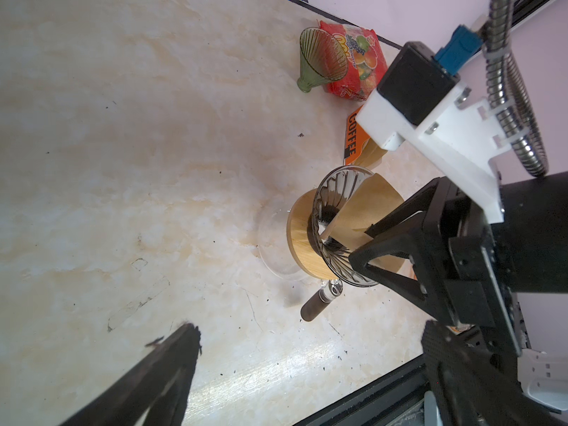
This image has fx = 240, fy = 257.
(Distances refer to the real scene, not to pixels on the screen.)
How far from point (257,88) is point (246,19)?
13.3 centimeters

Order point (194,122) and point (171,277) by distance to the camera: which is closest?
Point (171,277)

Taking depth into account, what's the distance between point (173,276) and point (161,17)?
36.0 centimeters

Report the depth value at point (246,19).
43.6 centimeters

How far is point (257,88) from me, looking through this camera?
41.7 centimeters

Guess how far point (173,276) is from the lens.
31.6 centimeters

